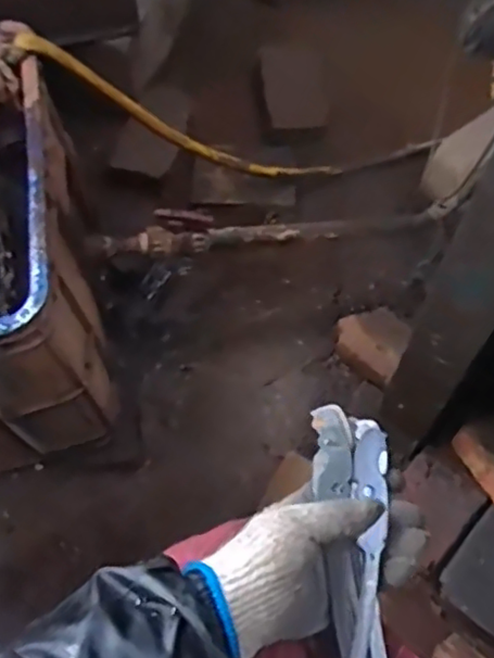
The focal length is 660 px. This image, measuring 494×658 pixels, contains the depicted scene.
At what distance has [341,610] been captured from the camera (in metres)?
0.437

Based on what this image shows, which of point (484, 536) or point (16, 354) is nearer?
point (16, 354)

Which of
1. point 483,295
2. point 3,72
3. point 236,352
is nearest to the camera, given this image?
point 483,295

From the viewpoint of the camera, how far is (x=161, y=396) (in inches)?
39.71

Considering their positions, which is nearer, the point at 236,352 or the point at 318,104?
the point at 236,352

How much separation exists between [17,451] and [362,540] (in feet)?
1.952

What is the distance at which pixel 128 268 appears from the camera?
1098 mm

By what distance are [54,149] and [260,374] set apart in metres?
0.451

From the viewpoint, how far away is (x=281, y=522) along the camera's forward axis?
0.423 metres

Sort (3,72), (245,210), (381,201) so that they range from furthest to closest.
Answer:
(381,201), (245,210), (3,72)

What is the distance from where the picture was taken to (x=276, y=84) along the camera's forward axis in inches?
52.33

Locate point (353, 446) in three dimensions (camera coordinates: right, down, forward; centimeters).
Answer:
(7.8, 8.6, 47.4)

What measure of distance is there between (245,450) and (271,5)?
1.022m

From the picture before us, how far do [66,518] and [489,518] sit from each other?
22.83 inches

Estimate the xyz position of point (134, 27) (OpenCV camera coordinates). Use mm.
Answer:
(-200, -537, 1190)

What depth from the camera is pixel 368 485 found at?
46.3cm

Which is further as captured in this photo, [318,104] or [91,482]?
[318,104]

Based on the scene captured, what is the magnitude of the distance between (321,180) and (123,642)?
1.062m

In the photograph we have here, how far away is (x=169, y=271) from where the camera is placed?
1118 mm

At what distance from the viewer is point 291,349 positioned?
107.3cm

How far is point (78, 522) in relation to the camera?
0.911m

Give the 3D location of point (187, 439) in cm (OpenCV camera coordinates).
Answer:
(-8.8, 16.4, 97.6)

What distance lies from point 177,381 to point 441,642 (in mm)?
523
